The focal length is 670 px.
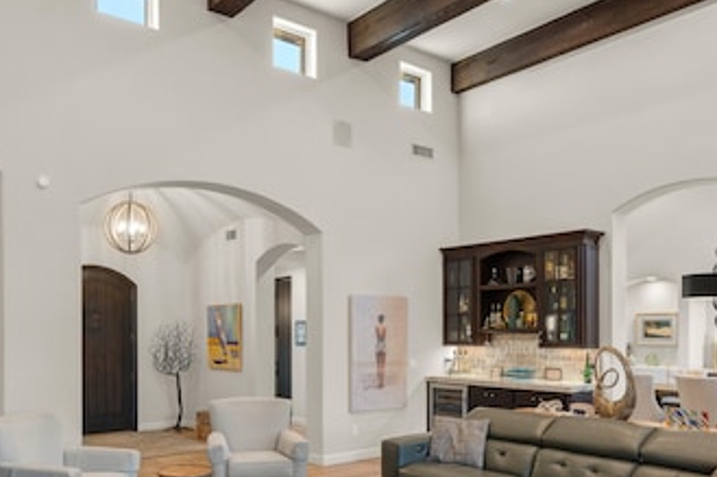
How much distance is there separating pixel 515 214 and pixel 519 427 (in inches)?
149

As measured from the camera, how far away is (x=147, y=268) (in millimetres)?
9698

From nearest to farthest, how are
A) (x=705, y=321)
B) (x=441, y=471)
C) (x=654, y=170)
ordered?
(x=441, y=471) → (x=654, y=170) → (x=705, y=321)

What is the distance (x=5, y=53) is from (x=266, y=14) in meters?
2.65

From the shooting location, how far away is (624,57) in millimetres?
7446

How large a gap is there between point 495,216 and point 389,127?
1.70m

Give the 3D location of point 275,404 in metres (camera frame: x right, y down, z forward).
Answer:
(-0.71, 1.42, 5.60)

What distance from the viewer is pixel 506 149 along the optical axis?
332 inches

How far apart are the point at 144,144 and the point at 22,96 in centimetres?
106

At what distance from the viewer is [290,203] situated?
708cm

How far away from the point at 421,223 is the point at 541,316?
5.97 ft

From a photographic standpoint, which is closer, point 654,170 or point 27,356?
point 27,356

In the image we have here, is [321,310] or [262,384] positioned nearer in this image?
[321,310]

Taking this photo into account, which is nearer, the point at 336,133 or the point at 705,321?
the point at 336,133

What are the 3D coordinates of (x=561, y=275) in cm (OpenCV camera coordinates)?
(221, 44, 755)

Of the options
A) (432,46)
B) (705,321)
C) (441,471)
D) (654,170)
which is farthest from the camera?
(705,321)

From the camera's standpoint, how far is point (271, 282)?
9.41 metres

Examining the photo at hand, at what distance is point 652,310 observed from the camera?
11.9m

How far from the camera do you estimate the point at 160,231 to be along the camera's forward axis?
983 cm

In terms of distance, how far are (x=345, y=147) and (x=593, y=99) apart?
2727 mm

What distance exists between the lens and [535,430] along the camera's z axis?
4.83m

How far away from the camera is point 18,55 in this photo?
5.46 m

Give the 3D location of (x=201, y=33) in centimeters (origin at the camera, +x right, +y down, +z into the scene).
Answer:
(-151, -192, 658)
